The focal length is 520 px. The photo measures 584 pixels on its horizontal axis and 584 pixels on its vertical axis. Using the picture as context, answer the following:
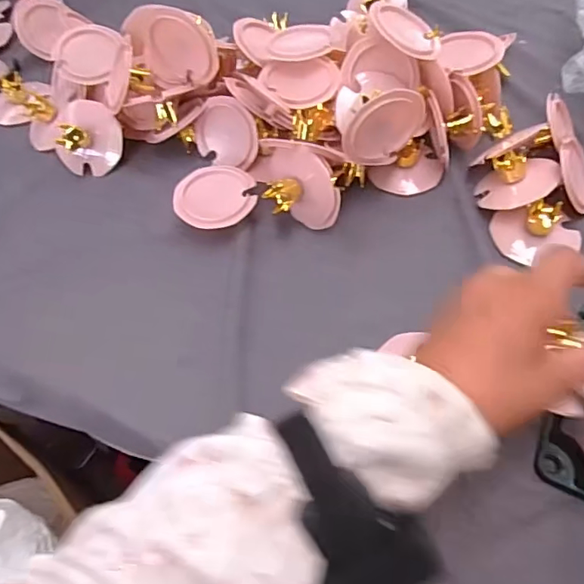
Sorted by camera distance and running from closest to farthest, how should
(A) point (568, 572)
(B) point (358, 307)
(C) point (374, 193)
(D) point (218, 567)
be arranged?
(D) point (218, 567)
(A) point (568, 572)
(B) point (358, 307)
(C) point (374, 193)

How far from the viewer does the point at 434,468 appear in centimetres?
25.0

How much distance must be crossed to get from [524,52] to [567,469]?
0.519 meters

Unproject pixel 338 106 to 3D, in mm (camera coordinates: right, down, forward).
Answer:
(44, -172, 472)

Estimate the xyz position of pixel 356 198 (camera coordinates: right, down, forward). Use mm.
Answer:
(64, -92, 503)

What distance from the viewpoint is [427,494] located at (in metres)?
0.252

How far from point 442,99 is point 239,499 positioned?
1.343 feet

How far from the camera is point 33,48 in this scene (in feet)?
2.059

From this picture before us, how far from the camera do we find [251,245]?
1.551 feet

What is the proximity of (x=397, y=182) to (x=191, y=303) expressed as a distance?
246mm

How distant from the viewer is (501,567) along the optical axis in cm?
33.7

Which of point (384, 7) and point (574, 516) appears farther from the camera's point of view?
point (384, 7)

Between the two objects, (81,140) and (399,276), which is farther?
(81,140)

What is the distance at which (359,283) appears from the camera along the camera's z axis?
447 millimetres

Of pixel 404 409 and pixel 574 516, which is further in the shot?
pixel 574 516

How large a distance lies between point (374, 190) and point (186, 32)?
0.759 feet

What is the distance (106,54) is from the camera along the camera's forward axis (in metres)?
0.560

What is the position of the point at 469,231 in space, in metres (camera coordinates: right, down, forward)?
(0.163, -0.056, 0.469)

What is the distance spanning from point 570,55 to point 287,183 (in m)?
0.421

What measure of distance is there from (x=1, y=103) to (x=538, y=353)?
62.1 centimetres

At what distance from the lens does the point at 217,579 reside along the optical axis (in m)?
0.233

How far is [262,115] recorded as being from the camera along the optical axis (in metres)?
0.491

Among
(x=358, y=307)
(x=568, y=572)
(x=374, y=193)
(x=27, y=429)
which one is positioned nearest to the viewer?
(x=568, y=572)
